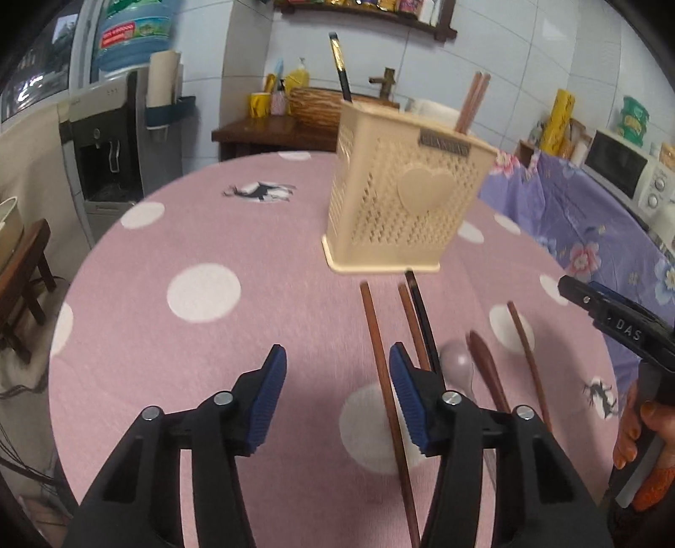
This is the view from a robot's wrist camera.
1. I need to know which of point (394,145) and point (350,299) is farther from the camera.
Point (350,299) is more distant.
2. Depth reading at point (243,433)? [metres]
Close to 0.063 m.
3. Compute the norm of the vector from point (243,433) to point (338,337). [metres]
The distance is about 0.143 m.
